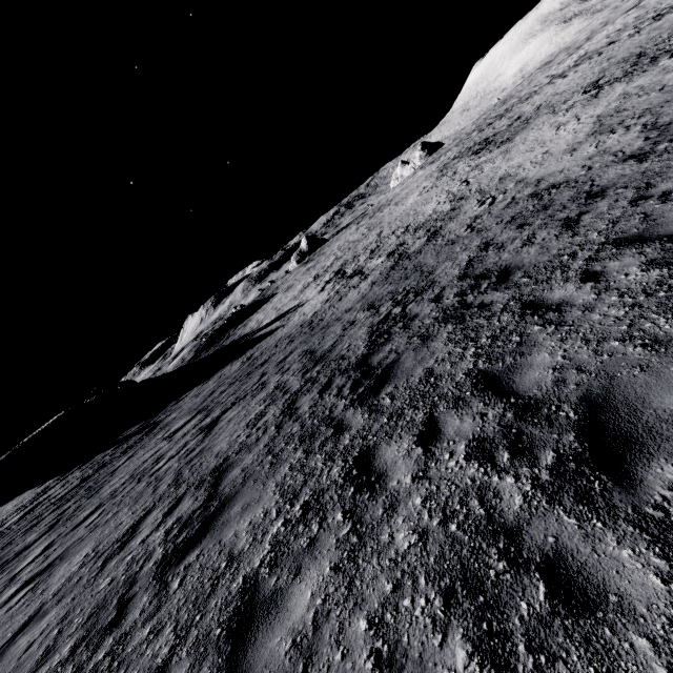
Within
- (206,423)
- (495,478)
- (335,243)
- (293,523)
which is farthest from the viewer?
(335,243)

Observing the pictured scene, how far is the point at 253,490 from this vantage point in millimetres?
5871

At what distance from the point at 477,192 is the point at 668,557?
71.0ft

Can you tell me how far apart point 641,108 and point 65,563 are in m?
23.7

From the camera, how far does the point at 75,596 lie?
607cm

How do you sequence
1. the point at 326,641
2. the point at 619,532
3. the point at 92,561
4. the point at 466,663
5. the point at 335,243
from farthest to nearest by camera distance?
the point at 335,243 → the point at 92,561 → the point at 326,641 → the point at 619,532 → the point at 466,663

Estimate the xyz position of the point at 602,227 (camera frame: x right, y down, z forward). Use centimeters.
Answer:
(572, -234, 725)

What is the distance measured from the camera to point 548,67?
6962 cm

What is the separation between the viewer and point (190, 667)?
3422 mm

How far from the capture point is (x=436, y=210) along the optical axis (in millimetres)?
24281

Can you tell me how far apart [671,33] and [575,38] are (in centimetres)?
8582

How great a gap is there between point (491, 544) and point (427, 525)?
25.9 inches

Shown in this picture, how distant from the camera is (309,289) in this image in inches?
1395

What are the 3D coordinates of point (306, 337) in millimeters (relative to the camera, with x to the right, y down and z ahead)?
(-1412, 25, 15859)

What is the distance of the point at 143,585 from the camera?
5191 millimetres

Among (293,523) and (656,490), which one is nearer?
(656,490)

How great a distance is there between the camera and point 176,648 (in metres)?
3.75

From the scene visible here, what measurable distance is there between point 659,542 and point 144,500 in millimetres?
9788

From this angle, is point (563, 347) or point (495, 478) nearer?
point (495, 478)

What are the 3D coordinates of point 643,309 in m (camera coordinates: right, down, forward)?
(3.97, -0.35, 4.36)

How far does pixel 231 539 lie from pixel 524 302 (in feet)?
21.2

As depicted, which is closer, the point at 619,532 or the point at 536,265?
the point at 619,532

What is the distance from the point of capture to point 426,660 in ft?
7.82
